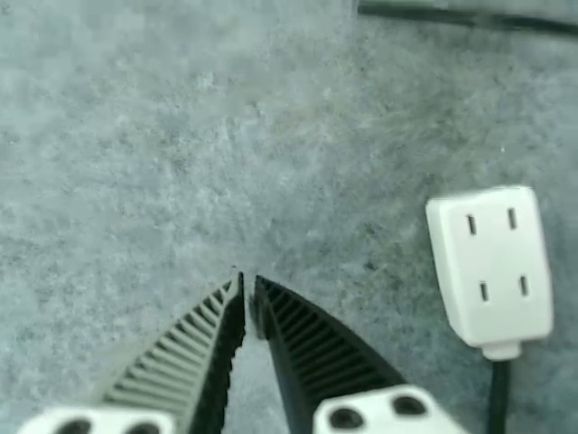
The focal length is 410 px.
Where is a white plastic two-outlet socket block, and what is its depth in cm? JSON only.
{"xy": [486, 234], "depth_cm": 12.9}
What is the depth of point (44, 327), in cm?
16.4
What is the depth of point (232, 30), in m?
0.167
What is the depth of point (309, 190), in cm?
15.8
